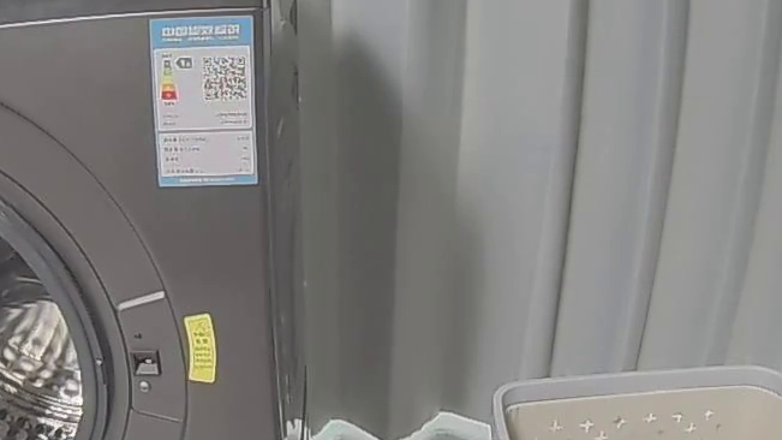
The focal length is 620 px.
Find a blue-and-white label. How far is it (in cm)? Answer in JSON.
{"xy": [202, 99], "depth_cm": 39.2}
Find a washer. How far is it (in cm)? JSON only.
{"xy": [1, 307], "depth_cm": 76.2}
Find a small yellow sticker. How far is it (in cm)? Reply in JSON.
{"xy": [202, 346], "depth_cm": 45.0}
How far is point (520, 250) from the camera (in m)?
1.04
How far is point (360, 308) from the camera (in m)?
1.06
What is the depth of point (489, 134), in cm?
100.6
